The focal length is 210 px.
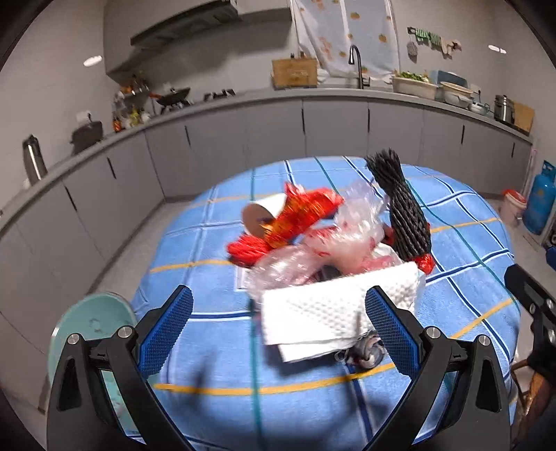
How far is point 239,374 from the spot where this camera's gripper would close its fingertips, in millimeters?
90

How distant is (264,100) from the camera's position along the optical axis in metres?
1.173

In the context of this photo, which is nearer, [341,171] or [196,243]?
[196,243]

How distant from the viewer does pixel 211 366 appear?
0.147 metres

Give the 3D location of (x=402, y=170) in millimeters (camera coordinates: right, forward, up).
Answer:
(283, 419, 133)

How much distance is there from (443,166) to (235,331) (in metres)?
1.777

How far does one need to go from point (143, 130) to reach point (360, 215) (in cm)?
178.6

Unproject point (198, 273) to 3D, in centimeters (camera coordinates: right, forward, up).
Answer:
(-9.6, 24.1, -5.5)

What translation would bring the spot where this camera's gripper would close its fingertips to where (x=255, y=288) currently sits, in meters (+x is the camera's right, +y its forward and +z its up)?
(-0.018, 0.038, -0.014)

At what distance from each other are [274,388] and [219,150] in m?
1.512

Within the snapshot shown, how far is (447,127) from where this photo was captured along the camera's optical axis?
1.058 metres

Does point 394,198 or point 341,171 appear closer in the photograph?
point 394,198

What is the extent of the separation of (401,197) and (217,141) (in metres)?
1.422

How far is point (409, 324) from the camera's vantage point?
7.0cm

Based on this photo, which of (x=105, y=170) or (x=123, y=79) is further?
(x=123, y=79)

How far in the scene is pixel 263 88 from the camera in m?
1.571

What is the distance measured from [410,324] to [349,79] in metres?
1.979

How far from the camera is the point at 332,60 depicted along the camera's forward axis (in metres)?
1.366

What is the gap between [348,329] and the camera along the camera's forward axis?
0.118 m

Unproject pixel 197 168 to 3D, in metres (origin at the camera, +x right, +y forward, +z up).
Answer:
(-0.621, 1.518, 0.456)

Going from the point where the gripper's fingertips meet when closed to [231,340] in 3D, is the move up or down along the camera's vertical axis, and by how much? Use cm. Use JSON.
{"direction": "down", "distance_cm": 6.6}

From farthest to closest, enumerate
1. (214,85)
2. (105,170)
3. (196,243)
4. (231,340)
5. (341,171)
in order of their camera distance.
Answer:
(214,85) > (105,170) > (341,171) > (196,243) > (231,340)

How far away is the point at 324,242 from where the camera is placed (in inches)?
6.87

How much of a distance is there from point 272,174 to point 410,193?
31.7 centimetres

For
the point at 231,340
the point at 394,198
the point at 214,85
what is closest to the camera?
the point at 231,340

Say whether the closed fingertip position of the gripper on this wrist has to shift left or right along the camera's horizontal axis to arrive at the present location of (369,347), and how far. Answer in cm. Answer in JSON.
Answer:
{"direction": "right", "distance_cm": 6.4}

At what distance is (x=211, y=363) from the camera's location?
14.9cm
